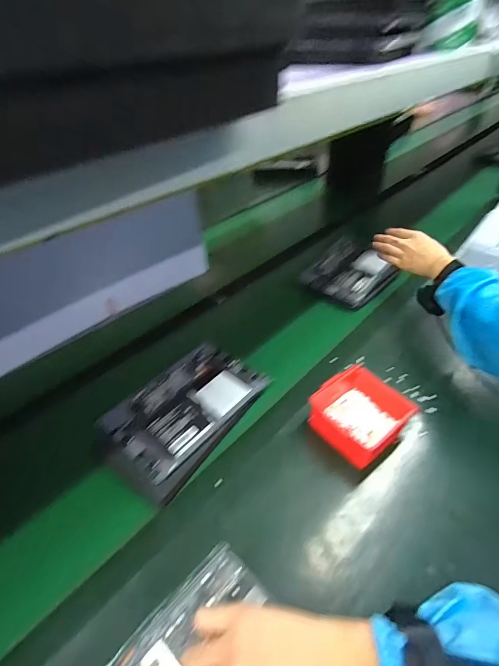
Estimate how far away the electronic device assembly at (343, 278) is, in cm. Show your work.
Endpoints: (325, 298), (373, 250)
True span ≈ 17.3 cm
Span in pixels = √((373 - 325)² + (298 - 250)²) = 68 px
Focal length ≈ 360 px
Distance = focal length × true span / span in pixels = 360 × 17.3 / 68 = 91.6 cm
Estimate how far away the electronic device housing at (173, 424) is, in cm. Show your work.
Endpoints: (228, 353), (123, 478)
True span ≈ 28.0 cm
Span in pixels = √((228 - 123)² + (478 - 353)²) = 163 px
Distance = focal length × true span / span in pixels = 360 × 28.0 / 163 = 61.8 cm
